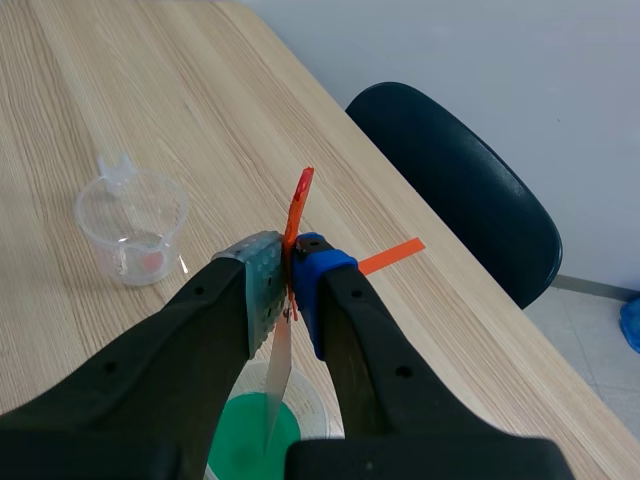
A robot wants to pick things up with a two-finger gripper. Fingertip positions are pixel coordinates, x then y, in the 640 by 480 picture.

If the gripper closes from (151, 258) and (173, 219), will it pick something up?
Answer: No

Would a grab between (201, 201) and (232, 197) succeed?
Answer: No

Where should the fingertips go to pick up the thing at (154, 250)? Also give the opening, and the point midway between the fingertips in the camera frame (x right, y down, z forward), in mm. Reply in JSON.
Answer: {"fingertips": [[162, 218], [197, 214]], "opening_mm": 33, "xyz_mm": [-146, -21, 390]}

